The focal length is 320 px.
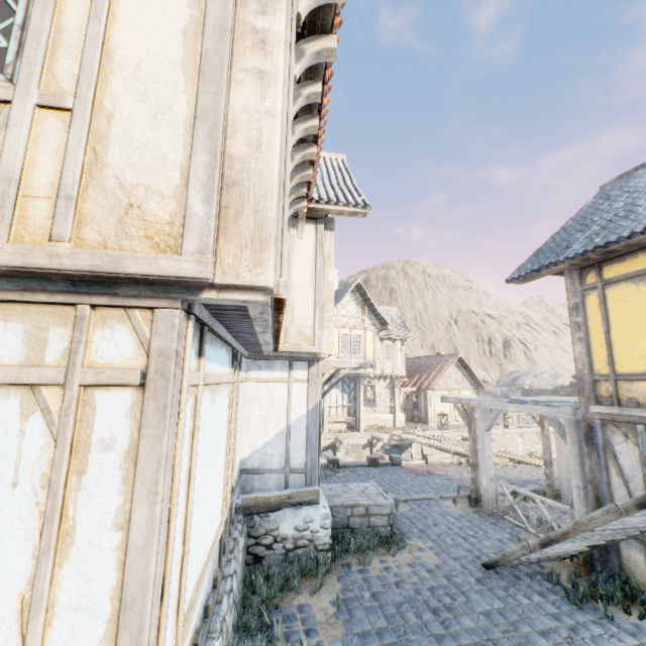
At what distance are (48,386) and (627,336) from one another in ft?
26.1

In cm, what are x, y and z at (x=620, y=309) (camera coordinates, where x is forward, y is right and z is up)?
(586, 539, 25)

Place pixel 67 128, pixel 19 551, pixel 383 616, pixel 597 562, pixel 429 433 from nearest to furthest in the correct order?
pixel 19 551, pixel 67 128, pixel 383 616, pixel 597 562, pixel 429 433

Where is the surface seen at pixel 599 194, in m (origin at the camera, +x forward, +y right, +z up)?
(8.63, 7.38, 3.44)

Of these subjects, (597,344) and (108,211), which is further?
(597,344)

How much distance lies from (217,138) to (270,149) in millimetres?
317

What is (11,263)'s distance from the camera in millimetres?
1659

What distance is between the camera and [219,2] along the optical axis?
213 cm

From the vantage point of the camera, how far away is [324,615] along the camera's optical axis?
191 inches

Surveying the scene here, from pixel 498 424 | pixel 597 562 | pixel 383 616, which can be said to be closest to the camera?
pixel 383 616

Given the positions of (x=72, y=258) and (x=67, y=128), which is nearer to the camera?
(x=72, y=258)

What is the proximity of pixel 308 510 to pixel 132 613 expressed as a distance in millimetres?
5211

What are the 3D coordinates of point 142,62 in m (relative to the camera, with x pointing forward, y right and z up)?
(2.02, -1.12, 1.63)

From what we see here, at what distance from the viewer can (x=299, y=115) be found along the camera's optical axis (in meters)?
4.30

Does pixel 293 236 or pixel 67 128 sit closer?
pixel 67 128

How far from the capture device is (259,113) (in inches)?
81.7

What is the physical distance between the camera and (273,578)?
17.5ft

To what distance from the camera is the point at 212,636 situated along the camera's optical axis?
3.14m

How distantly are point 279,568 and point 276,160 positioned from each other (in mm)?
6494

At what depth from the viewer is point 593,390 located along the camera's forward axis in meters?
6.20

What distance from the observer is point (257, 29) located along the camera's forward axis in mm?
2182

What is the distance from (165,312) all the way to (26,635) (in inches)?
67.1

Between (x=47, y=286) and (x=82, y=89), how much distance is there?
3.84ft
